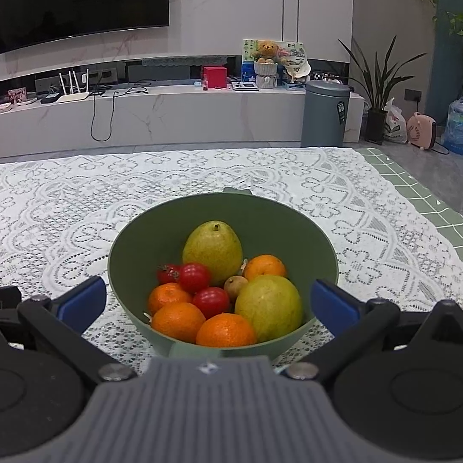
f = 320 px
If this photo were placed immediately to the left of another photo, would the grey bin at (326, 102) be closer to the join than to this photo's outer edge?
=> Yes.
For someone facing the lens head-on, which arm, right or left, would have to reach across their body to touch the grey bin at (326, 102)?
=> Right.
